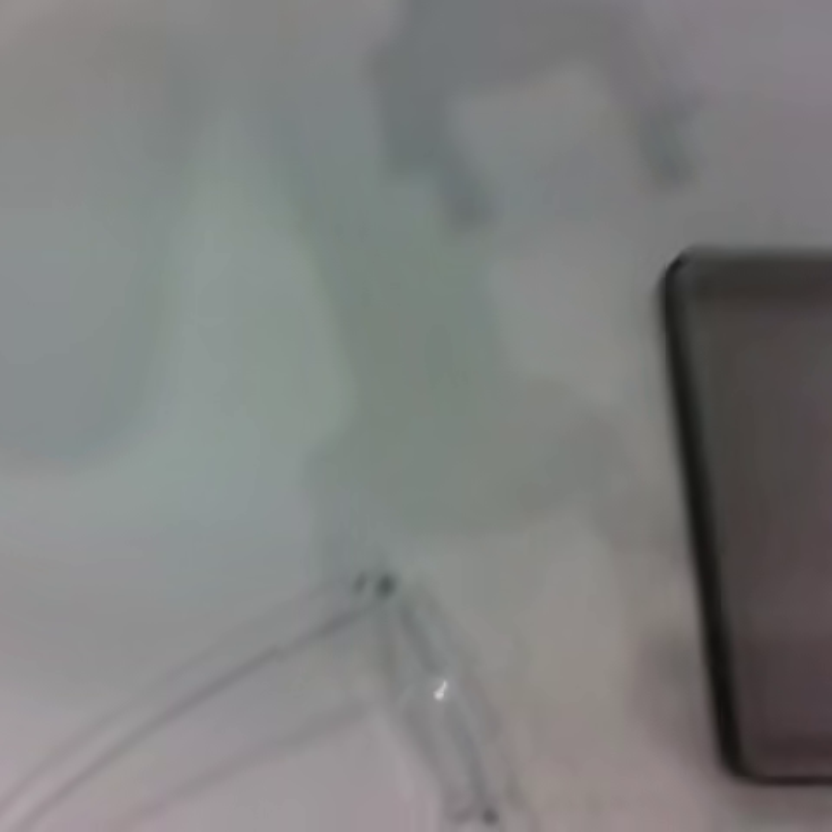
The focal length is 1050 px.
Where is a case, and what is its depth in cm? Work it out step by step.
Location: (758, 522)
Edges: (747, 250), (747, 779)
Size in the image = 779 − 250 = 529 px
Real size ≈ 17.2 cm
Depth = focal length × real size / size in the image = 1050 × 17.2 / 529 = 34.1 cm
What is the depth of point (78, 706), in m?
0.307
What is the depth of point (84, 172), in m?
0.370
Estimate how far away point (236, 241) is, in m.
0.363
